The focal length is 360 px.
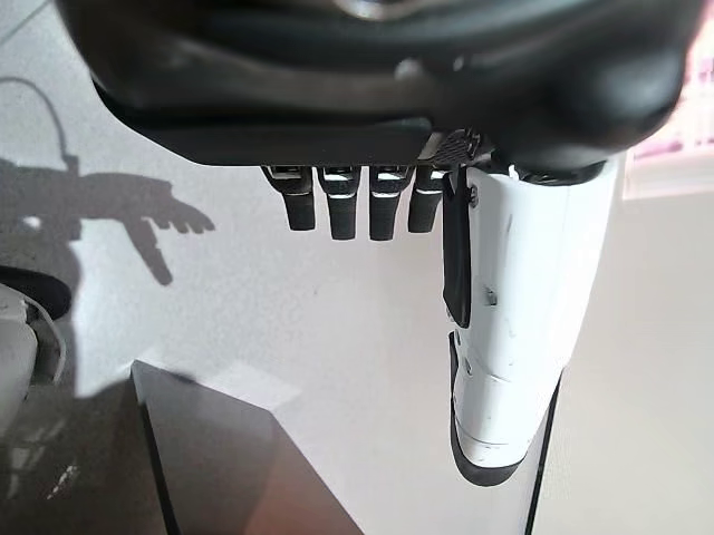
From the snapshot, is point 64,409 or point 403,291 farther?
point 403,291

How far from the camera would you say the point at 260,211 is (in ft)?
2.280

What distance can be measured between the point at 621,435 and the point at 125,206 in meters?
1.830

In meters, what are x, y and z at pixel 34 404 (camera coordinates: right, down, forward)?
(-0.442, 0.189, 0.473)

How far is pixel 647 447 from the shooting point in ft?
4.504

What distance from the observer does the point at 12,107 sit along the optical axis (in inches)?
18.05

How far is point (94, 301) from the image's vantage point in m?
0.518

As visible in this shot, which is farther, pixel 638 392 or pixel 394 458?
pixel 638 392

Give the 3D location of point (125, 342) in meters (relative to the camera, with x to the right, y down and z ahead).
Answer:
(-0.366, 0.123, 0.544)

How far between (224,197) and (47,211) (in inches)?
9.62

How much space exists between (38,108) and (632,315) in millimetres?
2041

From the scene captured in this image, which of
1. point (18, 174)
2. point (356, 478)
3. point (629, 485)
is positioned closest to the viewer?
point (18, 174)

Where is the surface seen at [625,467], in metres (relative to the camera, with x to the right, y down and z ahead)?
(0.998, 0.798, 1.388)

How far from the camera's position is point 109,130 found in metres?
0.530

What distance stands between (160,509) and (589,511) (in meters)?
1.683

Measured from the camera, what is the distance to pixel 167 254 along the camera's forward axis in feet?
1.919

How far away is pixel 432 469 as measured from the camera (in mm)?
1080

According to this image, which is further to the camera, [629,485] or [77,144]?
[629,485]

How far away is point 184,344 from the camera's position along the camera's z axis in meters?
0.602

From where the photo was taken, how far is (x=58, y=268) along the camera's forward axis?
1.609ft

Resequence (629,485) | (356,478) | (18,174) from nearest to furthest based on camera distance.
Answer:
(18,174) → (356,478) → (629,485)

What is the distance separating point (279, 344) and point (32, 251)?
40.8 cm

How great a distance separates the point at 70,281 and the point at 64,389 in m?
0.149
